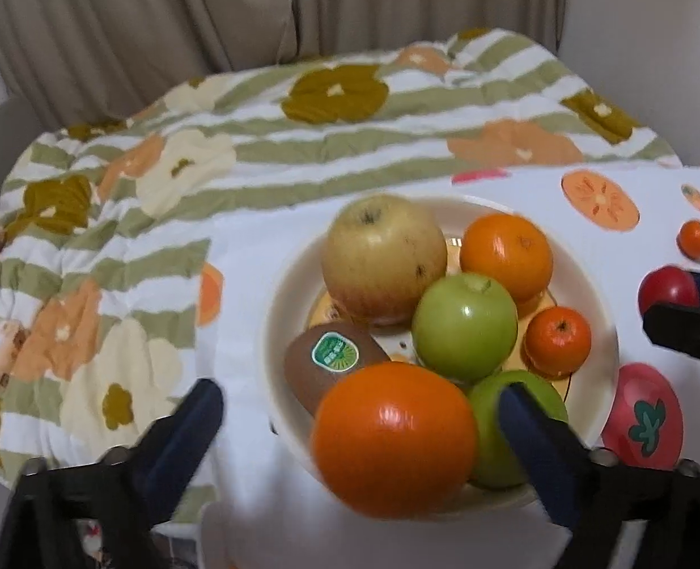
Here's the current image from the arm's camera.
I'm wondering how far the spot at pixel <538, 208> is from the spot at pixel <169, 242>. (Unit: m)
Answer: ~0.580 m.
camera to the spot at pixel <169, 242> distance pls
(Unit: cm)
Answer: ~57.3 cm.
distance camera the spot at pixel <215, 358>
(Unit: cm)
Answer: ~20.8 cm.
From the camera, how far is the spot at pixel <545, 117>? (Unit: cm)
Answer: ~61.4 cm.
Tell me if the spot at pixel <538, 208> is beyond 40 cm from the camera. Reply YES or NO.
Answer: NO.
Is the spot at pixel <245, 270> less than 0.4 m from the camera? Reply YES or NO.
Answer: YES.
